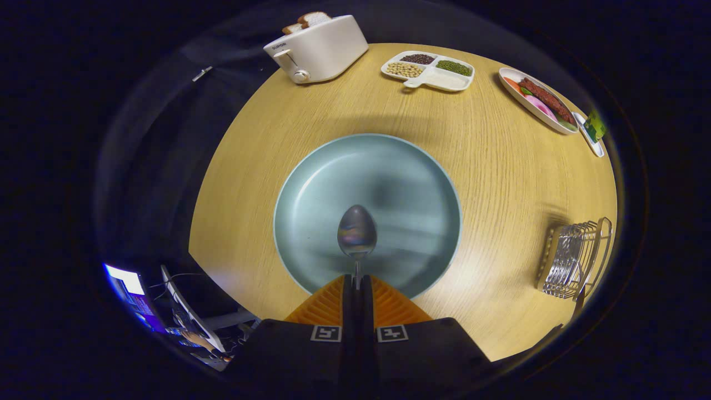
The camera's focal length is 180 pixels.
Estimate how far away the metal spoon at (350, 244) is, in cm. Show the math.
True span ≈ 3.1 cm
Edges: (337, 239), (371, 252)
Span in pixels = √((371 − 337)² + (252 − 239)²) = 36 px
Depth = focal length × true span ÷ span in pixels = 180 × 3.1 ÷ 36 = 15.5 cm
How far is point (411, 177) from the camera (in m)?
0.19
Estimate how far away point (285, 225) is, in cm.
20.6
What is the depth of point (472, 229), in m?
0.17
